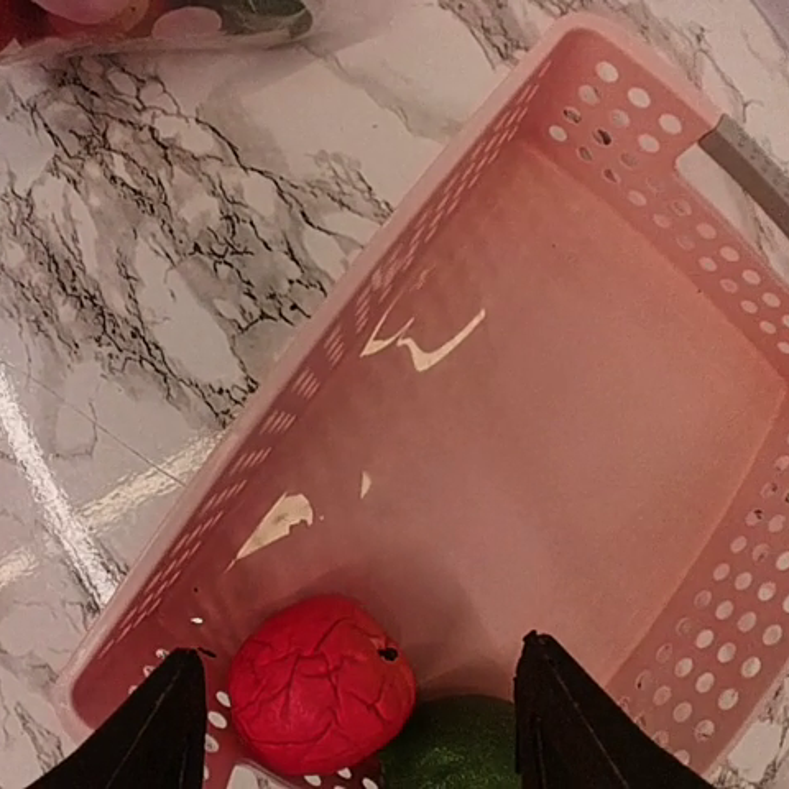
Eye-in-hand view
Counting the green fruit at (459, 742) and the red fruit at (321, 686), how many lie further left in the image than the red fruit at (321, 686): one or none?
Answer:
none
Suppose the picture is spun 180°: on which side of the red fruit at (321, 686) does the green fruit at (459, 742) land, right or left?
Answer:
left
